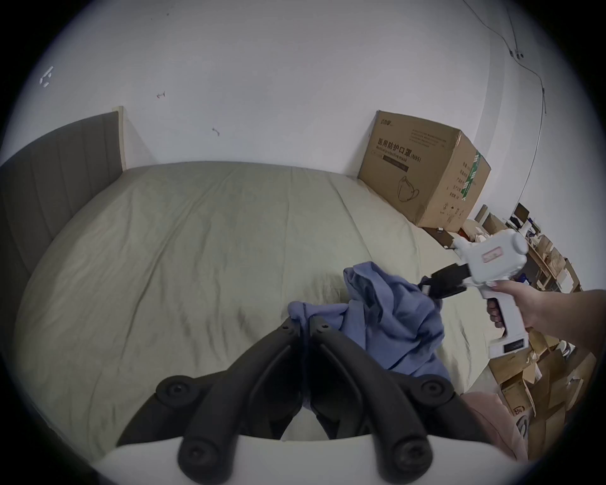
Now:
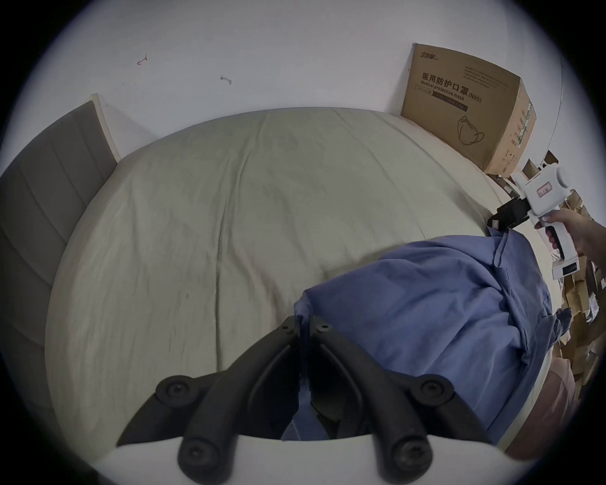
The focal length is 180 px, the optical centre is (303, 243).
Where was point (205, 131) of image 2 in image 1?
[190, 170]
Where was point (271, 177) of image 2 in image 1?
[211, 212]
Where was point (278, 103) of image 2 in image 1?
[251, 158]
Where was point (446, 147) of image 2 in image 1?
[380, 204]
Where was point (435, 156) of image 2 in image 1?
[354, 210]
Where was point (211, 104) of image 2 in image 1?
[201, 148]
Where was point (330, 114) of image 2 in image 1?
[284, 173]
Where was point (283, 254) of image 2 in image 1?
[195, 248]
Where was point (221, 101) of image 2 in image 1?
[209, 147]
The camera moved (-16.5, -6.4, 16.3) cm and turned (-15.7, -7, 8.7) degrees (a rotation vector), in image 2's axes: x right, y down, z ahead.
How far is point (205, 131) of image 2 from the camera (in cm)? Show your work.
Same point in image 1: (190, 170)
Lens distortion: too large to triangulate
Depth ≈ 46.7 cm
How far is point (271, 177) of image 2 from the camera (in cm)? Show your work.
Same point in image 1: (211, 212)
Lens distortion: too large to triangulate
Depth ≈ 27.5 cm
